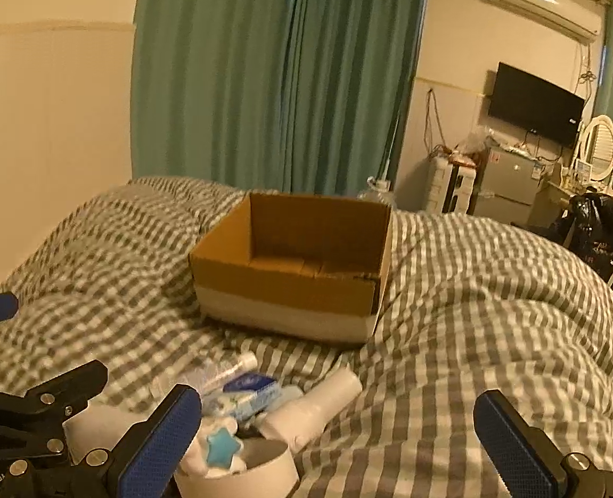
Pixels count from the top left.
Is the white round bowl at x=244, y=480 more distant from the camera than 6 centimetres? Yep.
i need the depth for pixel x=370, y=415 20.6 centimetres.
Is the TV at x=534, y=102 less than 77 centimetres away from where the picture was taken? Nope.
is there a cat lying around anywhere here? no, no cat in view
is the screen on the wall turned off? yes, the screen on the wall looks black and off.
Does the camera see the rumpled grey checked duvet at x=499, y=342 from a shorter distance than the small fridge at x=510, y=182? Yep.
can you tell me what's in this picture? a robot gripper is over a rumpled checked bed with an open cardboard box and a pile of small items on it, with curtains and some furniture behind.
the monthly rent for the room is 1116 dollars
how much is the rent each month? 1116 dollars
